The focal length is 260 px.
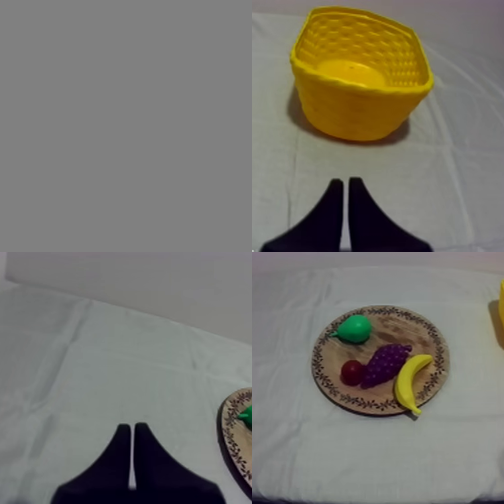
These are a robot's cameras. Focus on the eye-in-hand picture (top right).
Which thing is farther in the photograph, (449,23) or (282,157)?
(449,23)

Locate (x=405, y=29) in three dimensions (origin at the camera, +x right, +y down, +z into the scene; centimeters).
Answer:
(4.8, -16.3, 42.0)

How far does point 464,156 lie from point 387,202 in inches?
6.53

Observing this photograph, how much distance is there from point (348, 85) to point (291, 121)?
124mm

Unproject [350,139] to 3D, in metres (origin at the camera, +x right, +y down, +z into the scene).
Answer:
(-0.036, 0.018, 0.344)

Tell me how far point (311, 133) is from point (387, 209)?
14.1cm

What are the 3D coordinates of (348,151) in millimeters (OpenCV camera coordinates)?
(-39, 34, 339)

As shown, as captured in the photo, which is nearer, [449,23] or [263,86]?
[263,86]

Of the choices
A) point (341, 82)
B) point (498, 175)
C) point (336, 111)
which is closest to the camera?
point (341, 82)

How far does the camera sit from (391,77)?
1.469ft

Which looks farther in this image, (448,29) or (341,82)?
(448,29)

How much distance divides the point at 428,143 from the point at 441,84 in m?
0.180

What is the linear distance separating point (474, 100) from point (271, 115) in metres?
0.398

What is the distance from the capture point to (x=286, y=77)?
406mm

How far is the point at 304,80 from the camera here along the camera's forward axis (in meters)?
0.278

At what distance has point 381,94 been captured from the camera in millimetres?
279

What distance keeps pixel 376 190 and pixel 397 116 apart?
94mm

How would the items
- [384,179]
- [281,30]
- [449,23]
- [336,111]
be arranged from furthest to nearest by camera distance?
[449,23]
[281,30]
[384,179]
[336,111]

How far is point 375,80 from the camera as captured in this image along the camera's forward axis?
461 mm

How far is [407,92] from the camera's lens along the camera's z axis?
0.288 meters

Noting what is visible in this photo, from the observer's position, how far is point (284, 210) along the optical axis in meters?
0.256

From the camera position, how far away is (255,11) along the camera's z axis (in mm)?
538

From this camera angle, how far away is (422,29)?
2.104 ft
